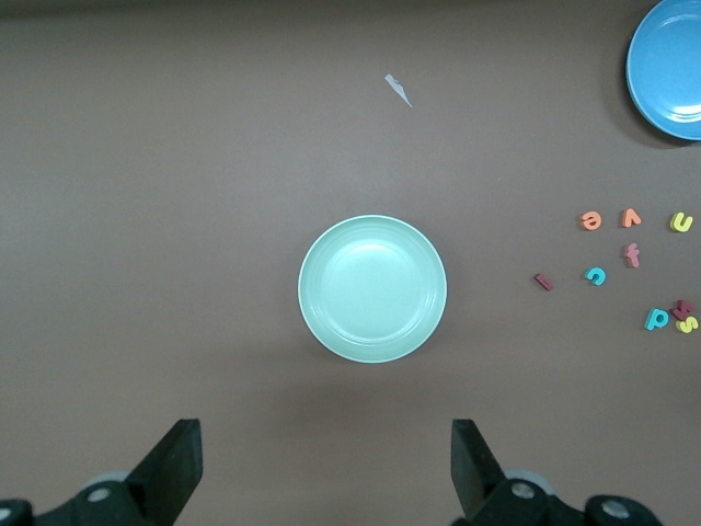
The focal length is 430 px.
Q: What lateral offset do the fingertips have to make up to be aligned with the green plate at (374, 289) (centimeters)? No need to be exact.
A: right by 4 centimeters
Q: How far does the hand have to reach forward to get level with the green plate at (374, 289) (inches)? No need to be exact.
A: 17 inches
